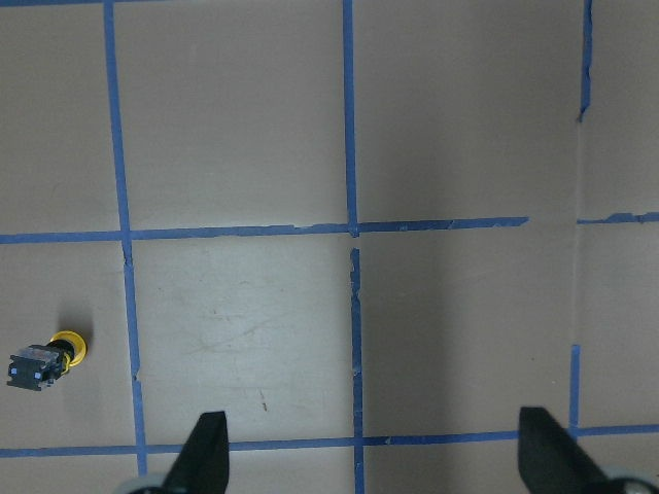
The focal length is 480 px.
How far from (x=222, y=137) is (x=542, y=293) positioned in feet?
1.24

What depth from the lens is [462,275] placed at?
51.2 cm

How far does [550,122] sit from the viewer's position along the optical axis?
495 millimetres

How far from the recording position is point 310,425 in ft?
1.73

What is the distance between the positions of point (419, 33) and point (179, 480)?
47.7 cm

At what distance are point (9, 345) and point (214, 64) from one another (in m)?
0.37

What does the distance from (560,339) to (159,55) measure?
1.699 ft

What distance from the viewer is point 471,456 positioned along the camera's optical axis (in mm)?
536

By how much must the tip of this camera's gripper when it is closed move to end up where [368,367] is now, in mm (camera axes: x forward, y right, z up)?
(362, 26, -73)

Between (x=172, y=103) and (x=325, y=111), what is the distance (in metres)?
0.16

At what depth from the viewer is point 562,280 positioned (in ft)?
1.69

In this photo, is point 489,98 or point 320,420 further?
point 320,420

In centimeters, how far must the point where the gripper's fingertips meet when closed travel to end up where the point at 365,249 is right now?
35.2

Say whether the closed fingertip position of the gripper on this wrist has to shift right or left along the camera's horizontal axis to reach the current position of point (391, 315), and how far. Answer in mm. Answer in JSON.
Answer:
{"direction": "right", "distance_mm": 52}

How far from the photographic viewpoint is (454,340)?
520 mm

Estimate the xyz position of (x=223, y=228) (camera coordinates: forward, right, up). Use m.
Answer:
(0.502, -0.114, 0.021)

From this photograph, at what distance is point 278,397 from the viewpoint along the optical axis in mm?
524

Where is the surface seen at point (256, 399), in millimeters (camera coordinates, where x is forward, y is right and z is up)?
(524, -83, -166)

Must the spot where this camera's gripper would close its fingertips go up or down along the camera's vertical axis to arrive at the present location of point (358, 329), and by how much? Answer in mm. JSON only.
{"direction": "down", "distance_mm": 30}

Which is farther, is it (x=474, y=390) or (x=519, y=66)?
(x=474, y=390)

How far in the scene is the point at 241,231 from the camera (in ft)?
1.65

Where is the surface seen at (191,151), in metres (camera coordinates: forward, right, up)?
(0.492, -0.146, 0.100)

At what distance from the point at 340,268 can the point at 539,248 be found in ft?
0.70

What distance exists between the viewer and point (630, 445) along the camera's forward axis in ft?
1.77
